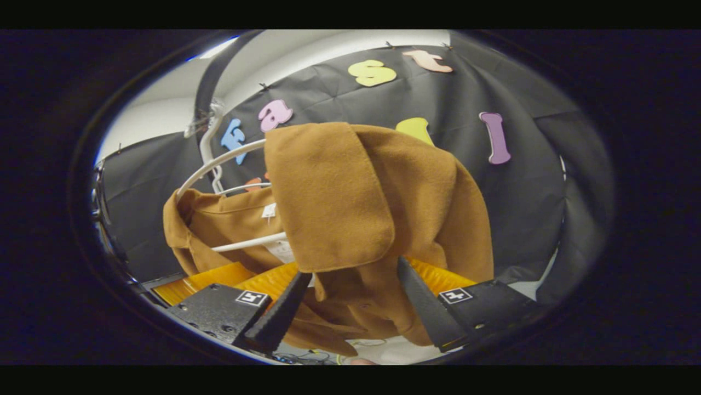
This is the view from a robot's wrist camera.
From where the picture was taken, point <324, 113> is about 79.3 centimetres away.
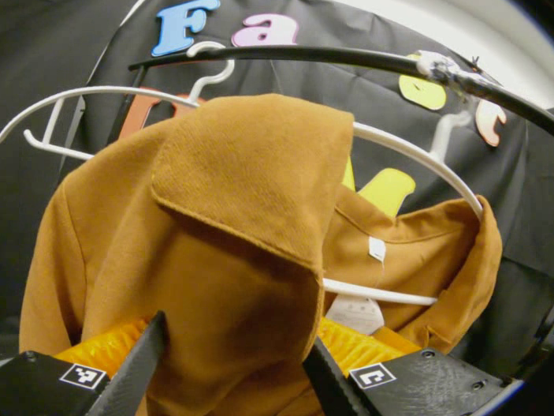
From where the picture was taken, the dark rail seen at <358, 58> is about 14.5 centimetres away.
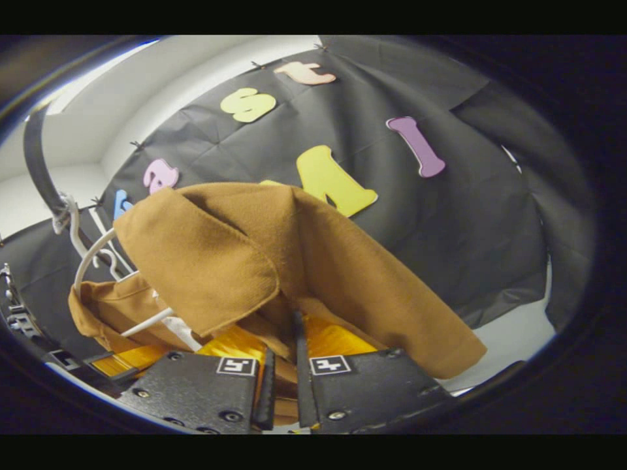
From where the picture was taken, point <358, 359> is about 7.4 centimetres away.
